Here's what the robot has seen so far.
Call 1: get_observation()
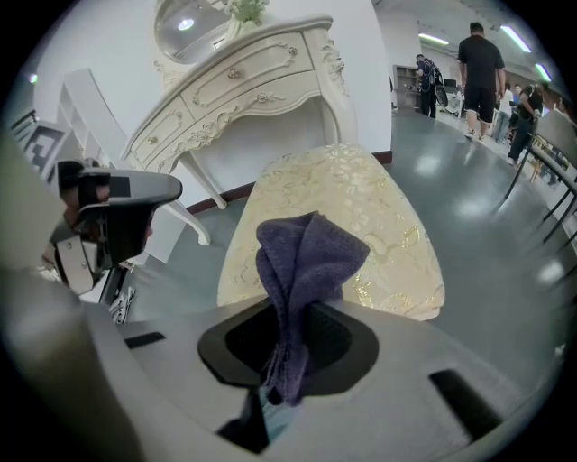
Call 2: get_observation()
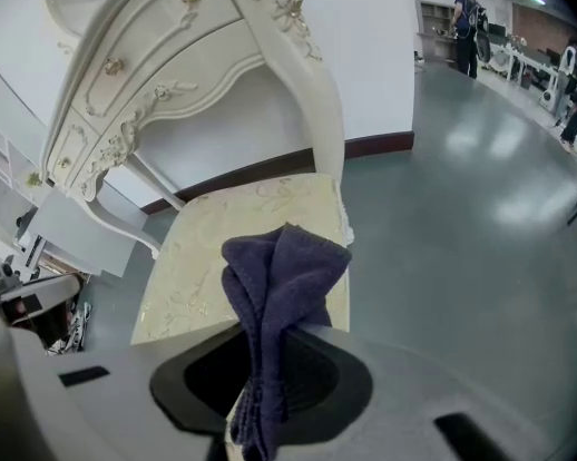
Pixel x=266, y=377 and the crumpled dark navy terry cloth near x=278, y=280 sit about 6.6 centimeters from each other.
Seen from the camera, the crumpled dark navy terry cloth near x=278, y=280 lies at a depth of 9.9 centimeters.
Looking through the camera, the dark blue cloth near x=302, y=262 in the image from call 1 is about 9.8 centimeters away.
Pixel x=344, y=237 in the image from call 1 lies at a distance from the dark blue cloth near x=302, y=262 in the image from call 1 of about 3.8 centimeters.
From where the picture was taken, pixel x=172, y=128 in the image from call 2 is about 62.6 centimeters away.
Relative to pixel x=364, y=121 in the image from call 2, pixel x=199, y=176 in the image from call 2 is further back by 23.7 centimeters.
